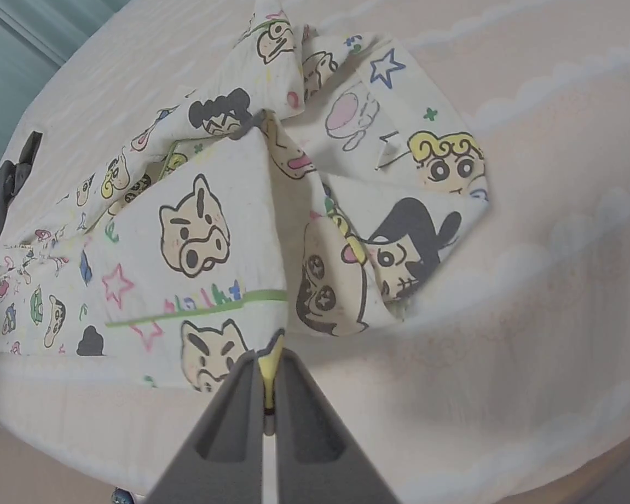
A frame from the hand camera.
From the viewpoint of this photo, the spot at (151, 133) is 17.2 cm away.
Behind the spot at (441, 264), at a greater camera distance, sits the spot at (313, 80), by 3.9 cm.
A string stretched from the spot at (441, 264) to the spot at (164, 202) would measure 13.2 cm.
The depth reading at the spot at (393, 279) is 11.0 cm.
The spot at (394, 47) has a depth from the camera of 14.5 cm.
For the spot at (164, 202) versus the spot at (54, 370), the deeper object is the spot at (54, 370).
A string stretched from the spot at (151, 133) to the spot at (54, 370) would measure 23.5 cm.
